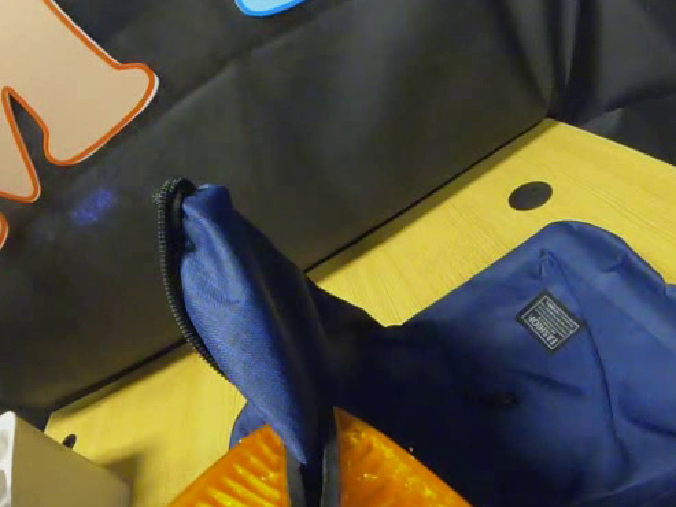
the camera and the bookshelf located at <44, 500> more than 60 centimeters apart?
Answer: no
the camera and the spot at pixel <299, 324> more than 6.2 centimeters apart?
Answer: yes
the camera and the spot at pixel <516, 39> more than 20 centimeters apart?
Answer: yes
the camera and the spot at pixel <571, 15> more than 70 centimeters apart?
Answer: no
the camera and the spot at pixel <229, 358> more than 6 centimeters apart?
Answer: yes
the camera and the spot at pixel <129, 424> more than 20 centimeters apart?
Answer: yes
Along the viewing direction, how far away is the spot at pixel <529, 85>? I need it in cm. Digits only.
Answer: 34.4
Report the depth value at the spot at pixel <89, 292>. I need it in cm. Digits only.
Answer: 35.6
